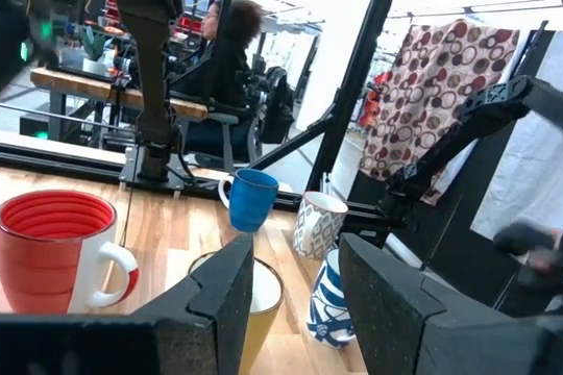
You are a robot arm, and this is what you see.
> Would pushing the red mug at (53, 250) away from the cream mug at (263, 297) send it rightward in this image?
no
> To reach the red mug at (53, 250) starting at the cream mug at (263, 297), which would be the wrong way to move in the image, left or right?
right
